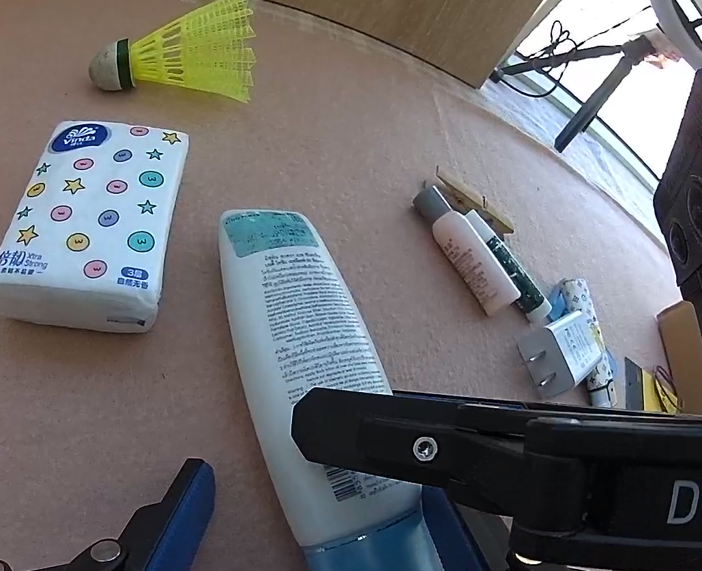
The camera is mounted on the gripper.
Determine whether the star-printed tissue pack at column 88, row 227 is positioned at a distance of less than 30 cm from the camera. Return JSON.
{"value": true}
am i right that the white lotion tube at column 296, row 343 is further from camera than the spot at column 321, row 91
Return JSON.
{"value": false}
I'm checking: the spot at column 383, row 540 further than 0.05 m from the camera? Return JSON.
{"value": true}
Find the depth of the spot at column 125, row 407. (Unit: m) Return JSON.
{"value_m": 0.112}
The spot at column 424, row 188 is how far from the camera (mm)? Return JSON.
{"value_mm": 234}
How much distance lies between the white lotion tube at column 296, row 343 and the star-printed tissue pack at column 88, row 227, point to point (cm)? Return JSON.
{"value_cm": 7.6}
